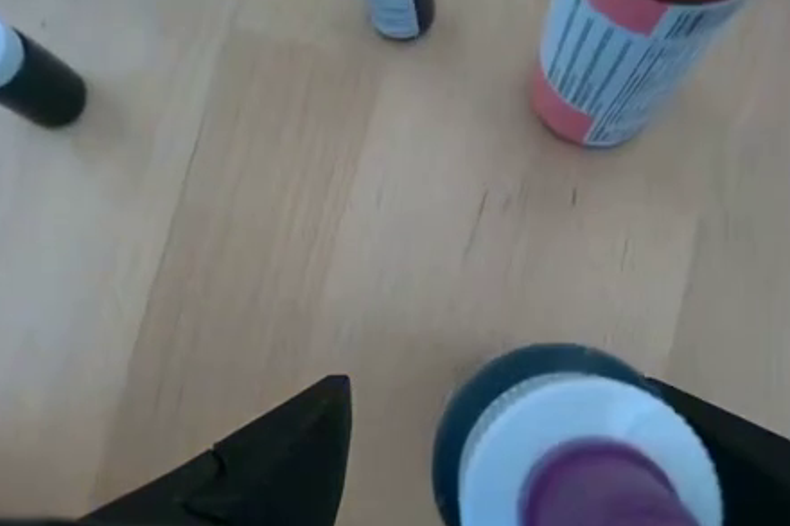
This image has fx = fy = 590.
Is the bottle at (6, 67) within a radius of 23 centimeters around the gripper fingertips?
Yep
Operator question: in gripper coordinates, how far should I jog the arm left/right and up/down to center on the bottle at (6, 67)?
Left: 11.6 centimeters and up: 6.0 centimeters
